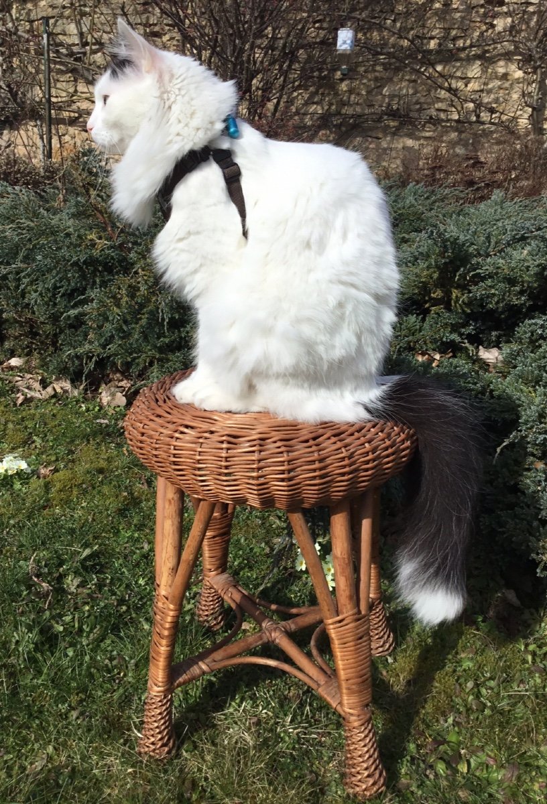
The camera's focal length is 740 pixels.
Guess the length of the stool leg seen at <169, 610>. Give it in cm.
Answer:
32.5 cm.
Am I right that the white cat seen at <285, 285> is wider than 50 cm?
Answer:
nope
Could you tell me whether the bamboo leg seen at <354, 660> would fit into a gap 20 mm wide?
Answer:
nope
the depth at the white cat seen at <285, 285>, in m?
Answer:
Maybe 0.806 m.
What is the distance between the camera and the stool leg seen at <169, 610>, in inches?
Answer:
Roughly 35.5 in.
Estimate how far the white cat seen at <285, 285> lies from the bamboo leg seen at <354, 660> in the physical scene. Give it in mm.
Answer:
My estimate is 439 mm.
